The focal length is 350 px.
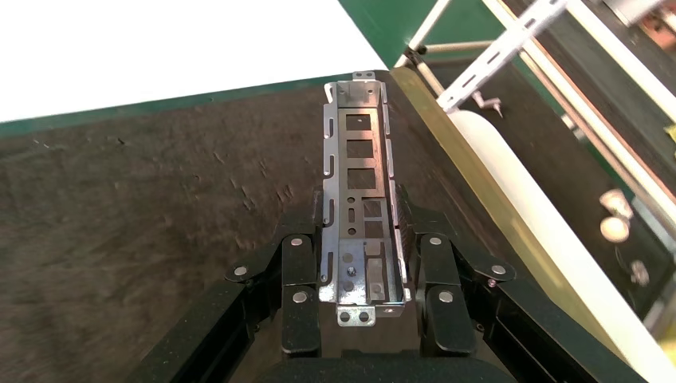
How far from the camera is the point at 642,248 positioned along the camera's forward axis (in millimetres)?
1215

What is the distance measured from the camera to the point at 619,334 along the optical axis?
454 mm

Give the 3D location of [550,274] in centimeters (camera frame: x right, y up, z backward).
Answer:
(22.4, -8.3, -36.5)

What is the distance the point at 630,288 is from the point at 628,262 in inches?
4.08

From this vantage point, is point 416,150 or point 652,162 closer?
point 416,150

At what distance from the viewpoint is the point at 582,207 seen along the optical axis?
1.300 meters

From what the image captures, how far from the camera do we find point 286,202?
0.320 metres

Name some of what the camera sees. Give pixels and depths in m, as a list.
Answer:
- brass-coloured side strip (471, 167): 0.393 m

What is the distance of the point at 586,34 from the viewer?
79.4 centimetres

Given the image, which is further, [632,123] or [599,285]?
[632,123]

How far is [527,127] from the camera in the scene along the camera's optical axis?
4.333ft

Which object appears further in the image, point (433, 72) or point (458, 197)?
point (433, 72)

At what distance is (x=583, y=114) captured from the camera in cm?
79.7

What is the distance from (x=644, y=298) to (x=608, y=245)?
0.231 meters

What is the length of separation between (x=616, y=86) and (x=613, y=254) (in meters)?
0.781

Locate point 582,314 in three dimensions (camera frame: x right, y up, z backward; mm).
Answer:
(252, -123, -356)

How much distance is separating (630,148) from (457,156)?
0.624m

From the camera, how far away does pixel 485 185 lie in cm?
38.6
